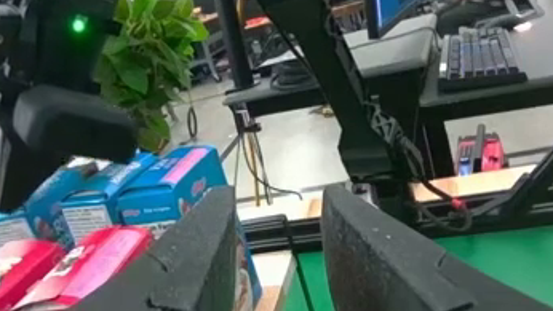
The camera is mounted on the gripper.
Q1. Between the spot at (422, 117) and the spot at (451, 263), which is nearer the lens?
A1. spot at (451, 263)

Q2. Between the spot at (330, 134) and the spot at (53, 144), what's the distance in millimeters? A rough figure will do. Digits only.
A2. 3531

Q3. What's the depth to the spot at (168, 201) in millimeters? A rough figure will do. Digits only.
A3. 306

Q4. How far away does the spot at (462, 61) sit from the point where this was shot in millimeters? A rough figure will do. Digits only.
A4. 1129

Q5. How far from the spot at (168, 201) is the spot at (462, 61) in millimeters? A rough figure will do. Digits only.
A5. 970

